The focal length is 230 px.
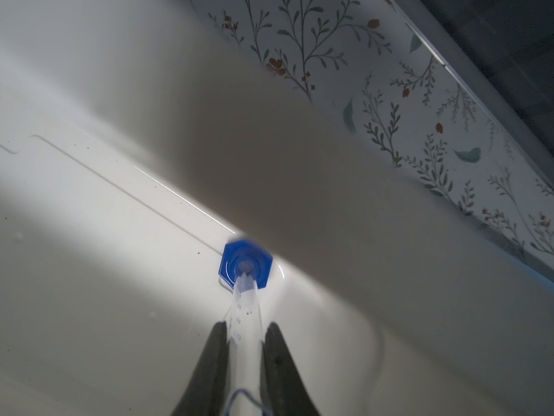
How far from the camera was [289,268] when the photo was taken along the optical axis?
19.5 centimetres

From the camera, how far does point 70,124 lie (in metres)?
0.152

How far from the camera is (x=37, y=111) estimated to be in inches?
5.76

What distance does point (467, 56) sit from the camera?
0.825 ft

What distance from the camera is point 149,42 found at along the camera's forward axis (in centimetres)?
16.2

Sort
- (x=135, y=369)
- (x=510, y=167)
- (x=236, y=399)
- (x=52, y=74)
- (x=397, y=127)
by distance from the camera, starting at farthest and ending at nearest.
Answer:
(x=510, y=167)
(x=397, y=127)
(x=135, y=369)
(x=52, y=74)
(x=236, y=399)

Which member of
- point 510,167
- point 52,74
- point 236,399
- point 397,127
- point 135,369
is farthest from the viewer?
point 510,167

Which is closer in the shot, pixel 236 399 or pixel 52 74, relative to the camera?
pixel 236 399

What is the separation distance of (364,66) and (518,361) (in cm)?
29.9

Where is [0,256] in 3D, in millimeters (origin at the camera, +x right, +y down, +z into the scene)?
(-204, 34, 147)

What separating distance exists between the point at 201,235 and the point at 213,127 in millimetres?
80

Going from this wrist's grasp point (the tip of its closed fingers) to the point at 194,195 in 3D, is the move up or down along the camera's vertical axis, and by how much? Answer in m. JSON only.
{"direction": "up", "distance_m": 0.058}

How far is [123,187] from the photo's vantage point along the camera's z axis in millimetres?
164

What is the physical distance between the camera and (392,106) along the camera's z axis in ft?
0.711

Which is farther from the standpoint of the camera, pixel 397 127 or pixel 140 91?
pixel 397 127

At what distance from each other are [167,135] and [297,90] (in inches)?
4.36

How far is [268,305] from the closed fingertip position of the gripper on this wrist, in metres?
0.104

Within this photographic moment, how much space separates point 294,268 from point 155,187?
0.126 metres

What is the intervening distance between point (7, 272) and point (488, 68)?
0.451 metres

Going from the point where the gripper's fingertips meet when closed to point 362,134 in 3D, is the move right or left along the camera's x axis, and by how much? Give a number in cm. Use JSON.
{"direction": "right", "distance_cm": 8.6}

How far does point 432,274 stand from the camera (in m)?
0.233

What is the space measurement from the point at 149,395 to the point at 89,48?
0.835ft

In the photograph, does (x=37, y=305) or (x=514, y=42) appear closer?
(x=37, y=305)

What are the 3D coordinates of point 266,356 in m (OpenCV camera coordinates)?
(-0.004, 0.045, 0.076)

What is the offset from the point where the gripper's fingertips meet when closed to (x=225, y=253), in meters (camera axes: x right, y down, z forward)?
(-0.028, -0.015, 0.088)

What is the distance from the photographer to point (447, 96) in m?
0.229

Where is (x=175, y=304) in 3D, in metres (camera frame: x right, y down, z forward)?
(-0.082, 0.073, 0.179)
